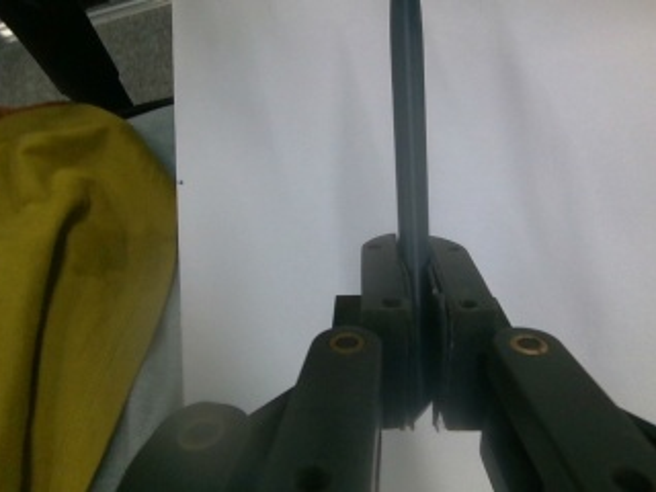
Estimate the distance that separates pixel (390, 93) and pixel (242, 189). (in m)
0.083 meters.
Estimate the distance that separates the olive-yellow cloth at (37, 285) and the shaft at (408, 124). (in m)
0.225 meters.
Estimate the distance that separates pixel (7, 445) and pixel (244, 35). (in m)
0.226 meters.
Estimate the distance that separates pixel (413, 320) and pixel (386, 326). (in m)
0.007 meters.
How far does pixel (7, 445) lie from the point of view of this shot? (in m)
0.215 meters.
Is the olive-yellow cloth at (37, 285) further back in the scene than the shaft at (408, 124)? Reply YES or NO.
YES.
